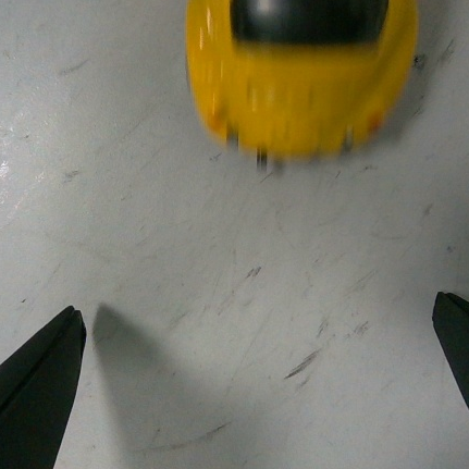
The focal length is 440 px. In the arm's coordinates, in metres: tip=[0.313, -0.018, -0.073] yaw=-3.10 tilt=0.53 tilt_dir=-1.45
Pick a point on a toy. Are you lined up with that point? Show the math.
Toy: at (303, 44)
Where the gripper would land: (237, 303)
Error right in the image ≈ 0.009 m
Error up in the image ≈ 0.052 m
Image right, in the arm's axes = (cos(yaw), sin(yaw)) = (cos(-3.10), sin(-3.10)) = (-0.999, -0.042)
Image up, in the arm's axes = (-sin(yaw), cos(yaw)) = (0.042, -0.999)
Move = error right · image right + error up · image up = 0.009 · (-0.999, -0.042) + 0.052 · (0.042, -0.999) = (-0.007, -0.052) m
New position = tip + move = (0.313, -0.018) + (-0.007, -0.052) = (0.306, -0.070) m
Length of the move = √((-0.007)² + (-0.052)²) = 0.052 m
Lined up (within 0.02 m)? 0.052 ≥ 0.02, so no
